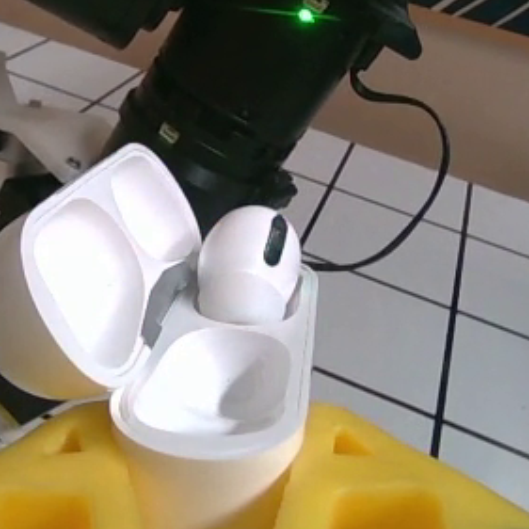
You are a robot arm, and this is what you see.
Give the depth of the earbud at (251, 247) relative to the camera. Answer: Approx. 0.105 m.
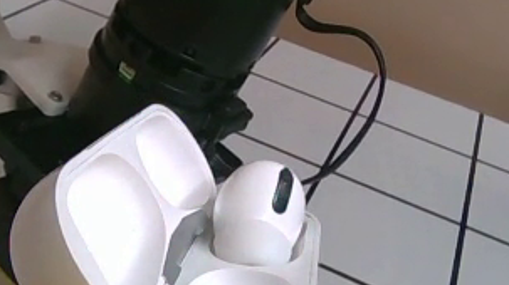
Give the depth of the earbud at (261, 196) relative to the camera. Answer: Approx. 0.106 m.
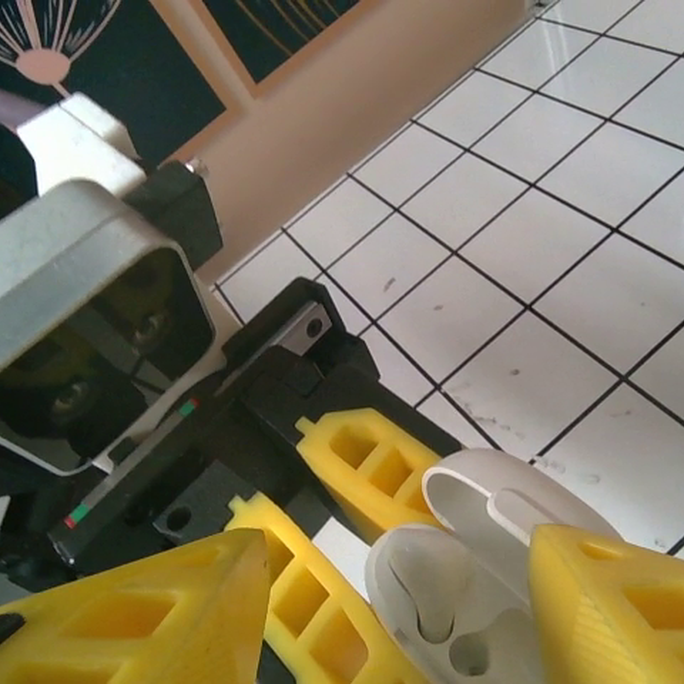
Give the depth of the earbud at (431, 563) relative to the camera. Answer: Approx. 0.107 m.
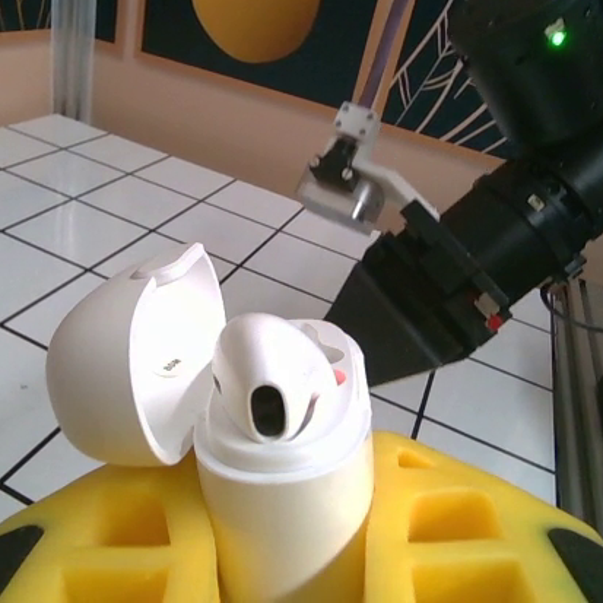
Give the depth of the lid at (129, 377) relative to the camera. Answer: Approx. 0.060 m.
